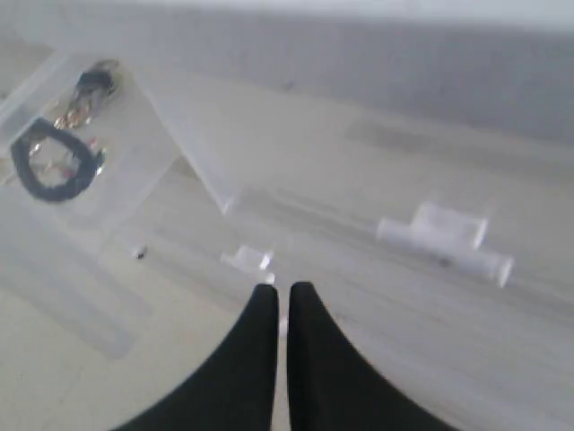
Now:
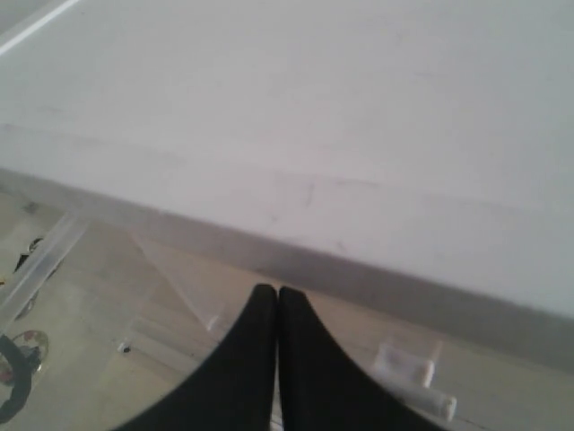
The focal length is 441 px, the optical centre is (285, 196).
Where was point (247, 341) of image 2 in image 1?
on the gripper
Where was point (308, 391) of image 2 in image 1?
on the gripper
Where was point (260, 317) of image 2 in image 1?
on the gripper
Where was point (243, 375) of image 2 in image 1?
on the gripper
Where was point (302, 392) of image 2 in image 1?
on the gripper
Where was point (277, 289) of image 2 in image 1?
on the gripper
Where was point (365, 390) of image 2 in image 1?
on the gripper
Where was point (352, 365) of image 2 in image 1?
on the gripper
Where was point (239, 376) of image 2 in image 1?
on the gripper
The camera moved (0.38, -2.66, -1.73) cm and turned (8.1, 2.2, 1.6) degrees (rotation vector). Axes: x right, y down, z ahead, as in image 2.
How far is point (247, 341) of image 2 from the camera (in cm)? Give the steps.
Match in image 1: it moves with the camera, so can't triangulate
Estimated depth: about 8.5 cm
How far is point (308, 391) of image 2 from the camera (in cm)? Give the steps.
Match in image 1: it moves with the camera, so can't triangulate
Estimated depth: about 7.0 cm
